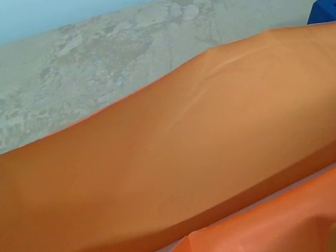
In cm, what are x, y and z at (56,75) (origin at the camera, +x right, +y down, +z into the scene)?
(-13.7, -6.2, 40.2)

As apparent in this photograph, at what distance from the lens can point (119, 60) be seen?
41.4 centimetres

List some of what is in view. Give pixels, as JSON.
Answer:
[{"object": "orange paper", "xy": [166, 148]}]

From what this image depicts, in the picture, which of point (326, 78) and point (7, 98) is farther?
point (7, 98)

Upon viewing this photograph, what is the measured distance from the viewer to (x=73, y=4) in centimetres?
50.3

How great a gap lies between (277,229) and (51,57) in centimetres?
39.2

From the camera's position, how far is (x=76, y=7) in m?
0.51

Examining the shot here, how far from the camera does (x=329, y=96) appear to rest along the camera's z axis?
11.3cm

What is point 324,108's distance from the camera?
0.11 m

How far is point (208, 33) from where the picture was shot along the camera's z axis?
1.464 feet

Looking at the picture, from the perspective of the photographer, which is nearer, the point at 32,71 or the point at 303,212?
the point at 303,212

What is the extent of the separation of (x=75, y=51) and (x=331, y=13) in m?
0.30

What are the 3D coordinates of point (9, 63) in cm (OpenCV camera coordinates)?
(-20.6, -8.1, 42.2)

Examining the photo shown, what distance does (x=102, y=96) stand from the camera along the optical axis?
374mm

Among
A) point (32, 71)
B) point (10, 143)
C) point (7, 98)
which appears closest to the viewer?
point (10, 143)

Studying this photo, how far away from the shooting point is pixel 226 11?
481mm
